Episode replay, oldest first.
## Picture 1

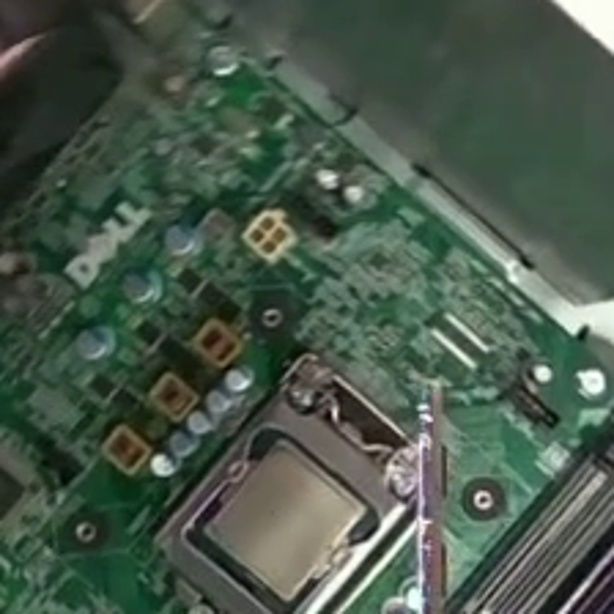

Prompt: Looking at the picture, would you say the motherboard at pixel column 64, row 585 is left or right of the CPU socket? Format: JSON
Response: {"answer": "left"}

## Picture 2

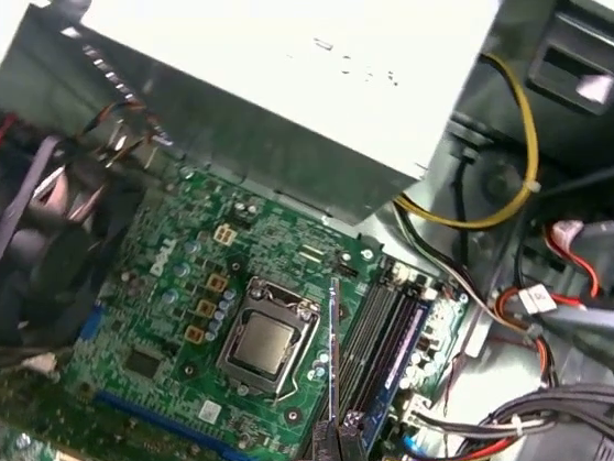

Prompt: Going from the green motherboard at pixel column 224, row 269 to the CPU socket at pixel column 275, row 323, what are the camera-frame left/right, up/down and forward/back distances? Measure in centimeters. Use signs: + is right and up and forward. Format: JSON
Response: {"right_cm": 3.4, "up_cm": -3.5, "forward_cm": -0.5}

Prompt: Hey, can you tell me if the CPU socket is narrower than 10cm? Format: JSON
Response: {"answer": true}

